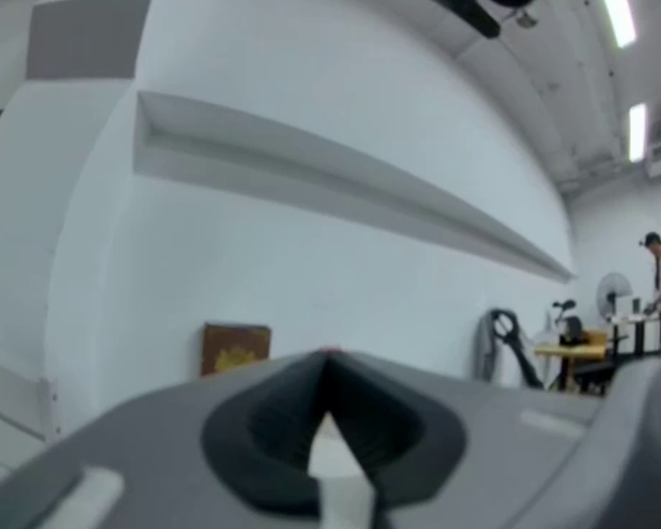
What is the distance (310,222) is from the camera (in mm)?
644

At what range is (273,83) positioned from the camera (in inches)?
18.23

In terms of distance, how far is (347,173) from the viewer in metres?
0.676

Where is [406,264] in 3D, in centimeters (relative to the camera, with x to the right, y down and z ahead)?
(28.7, 0.2, 80.2)

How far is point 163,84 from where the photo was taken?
334 mm

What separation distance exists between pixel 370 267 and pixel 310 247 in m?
0.218

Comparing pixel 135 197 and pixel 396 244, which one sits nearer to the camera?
pixel 135 197

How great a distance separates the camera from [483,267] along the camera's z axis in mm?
1079

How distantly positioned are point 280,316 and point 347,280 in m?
0.230

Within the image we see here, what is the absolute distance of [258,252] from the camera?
564 millimetres

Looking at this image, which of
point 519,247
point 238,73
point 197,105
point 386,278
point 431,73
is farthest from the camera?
point 519,247

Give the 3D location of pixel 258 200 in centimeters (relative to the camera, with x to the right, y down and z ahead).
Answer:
(-20.3, -17.9, 57.9)

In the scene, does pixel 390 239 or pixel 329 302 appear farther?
pixel 390 239

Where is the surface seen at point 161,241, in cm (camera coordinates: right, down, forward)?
(-41.6, -5.0, 45.3)

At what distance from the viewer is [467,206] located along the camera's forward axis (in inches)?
32.55

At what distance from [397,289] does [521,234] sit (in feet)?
3.305

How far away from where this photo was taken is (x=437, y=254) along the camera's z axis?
0.896 metres

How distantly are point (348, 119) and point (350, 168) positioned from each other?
15.2cm

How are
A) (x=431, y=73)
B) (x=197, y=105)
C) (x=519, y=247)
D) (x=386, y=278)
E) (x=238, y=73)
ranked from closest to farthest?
1. (x=197, y=105)
2. (x=238, y=73)
3. (x=386, y=278)
4. (x=431, y=73)
5. (x=519, y=247)

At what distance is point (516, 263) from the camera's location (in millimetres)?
1351

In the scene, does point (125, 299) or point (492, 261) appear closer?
point (125, 299)

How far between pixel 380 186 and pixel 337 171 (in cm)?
17.7

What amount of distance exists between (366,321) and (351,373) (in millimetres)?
615
